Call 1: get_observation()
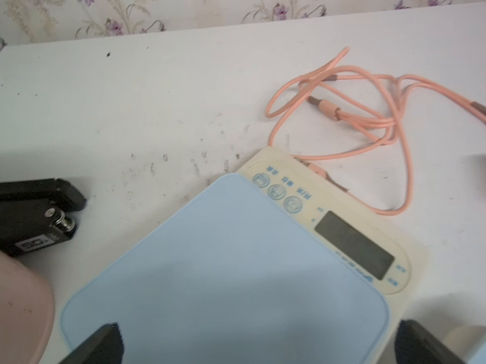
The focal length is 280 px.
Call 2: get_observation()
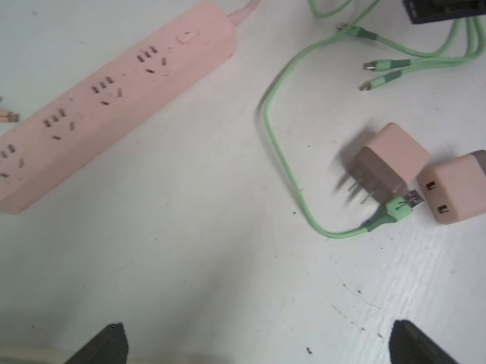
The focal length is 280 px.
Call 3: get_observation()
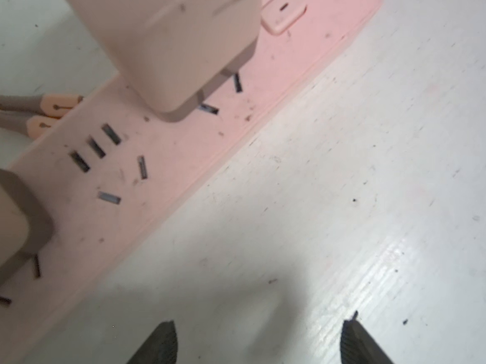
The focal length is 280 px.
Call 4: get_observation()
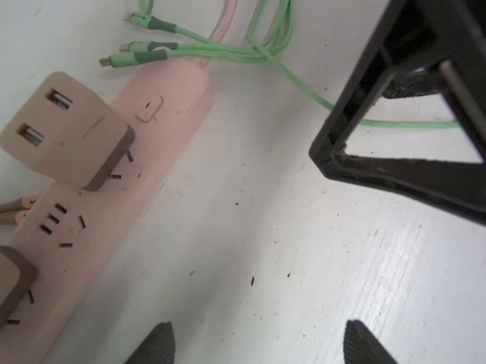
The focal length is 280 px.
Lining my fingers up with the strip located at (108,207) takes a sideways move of 8.6 centimetres left.
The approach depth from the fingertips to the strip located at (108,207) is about 7.2 centimetres.
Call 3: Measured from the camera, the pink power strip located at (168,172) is 9.5 centimetres away.
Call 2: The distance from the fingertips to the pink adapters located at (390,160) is 16.1 centimetres.
